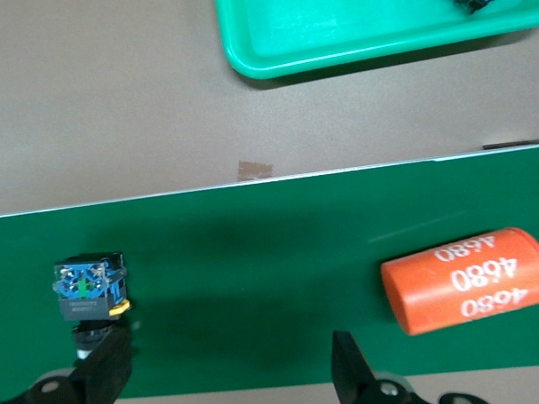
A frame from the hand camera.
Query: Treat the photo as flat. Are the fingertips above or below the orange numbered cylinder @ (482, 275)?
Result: The fingertips appear below the orange numbered cylinder @ (482, 275) in the photo.
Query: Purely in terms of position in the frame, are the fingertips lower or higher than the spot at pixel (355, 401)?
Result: In the frame, the fingertips appear higher than the spot at pixel (355, 401).
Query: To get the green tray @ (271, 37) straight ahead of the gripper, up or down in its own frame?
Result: It's up in the gripper's frame.
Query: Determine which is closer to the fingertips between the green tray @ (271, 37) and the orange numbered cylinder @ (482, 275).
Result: Looks like the orange numbered cylinder.
